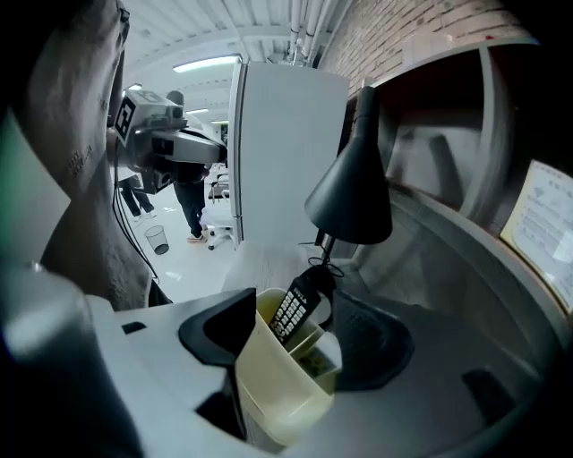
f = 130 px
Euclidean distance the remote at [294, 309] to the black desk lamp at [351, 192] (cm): 19
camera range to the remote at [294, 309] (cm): 19
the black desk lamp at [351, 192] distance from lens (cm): 16
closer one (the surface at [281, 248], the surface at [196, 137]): surface at [196, 137]
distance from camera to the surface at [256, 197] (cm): 73
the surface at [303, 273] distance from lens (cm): 41
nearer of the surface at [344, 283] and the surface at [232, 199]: surface at [344, 283]
